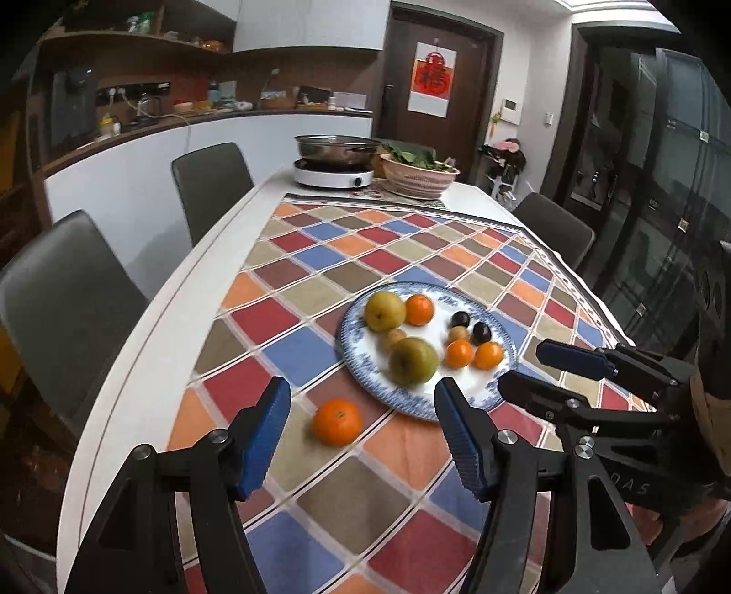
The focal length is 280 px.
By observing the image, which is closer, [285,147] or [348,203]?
[348,203]

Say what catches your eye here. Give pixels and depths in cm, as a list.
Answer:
- worktop (151, 366): 24.9 cm

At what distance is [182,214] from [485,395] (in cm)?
132.7

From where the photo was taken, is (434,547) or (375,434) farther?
(375,434)

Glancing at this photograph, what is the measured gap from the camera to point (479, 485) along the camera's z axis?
0.204ft

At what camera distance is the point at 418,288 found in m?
0.397

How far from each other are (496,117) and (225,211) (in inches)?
87.53

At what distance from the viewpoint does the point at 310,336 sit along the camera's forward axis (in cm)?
32.0

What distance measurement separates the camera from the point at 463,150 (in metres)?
2.087

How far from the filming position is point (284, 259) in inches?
17.38

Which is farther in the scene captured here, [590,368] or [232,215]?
[232,215]

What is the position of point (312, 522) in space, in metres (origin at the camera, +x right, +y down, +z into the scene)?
(-0.038, 0.161, 0.168)

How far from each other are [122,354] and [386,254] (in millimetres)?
442

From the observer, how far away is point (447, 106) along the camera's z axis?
1.832 metres

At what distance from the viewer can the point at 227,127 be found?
1.275 m

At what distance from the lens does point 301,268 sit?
424 millimetres

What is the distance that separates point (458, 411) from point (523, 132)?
2.534 m

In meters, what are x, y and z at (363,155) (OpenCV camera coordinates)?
(0.003, -0.431, 0.698)
